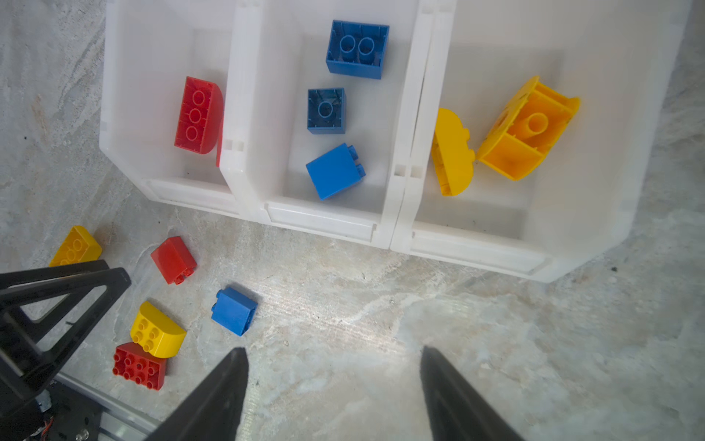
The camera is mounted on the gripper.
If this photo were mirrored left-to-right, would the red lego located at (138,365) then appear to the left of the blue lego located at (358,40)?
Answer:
No
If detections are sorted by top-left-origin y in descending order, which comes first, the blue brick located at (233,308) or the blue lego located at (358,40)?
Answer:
The blue brick
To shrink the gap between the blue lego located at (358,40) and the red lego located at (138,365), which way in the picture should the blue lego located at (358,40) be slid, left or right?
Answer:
Left
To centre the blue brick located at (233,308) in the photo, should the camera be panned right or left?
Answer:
Left
